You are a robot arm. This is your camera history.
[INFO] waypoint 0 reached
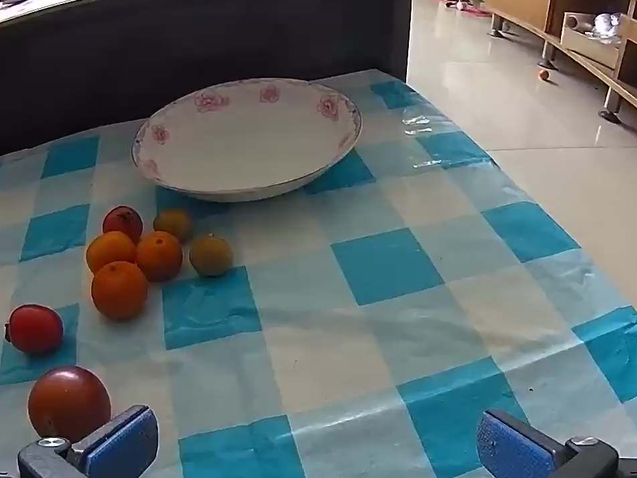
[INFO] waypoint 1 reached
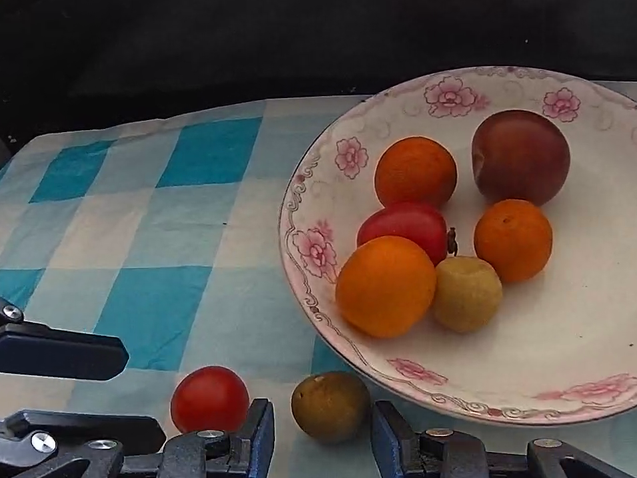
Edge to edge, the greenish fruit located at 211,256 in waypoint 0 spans one inch.
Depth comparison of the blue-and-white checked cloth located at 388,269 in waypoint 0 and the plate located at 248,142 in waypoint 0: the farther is the plate.
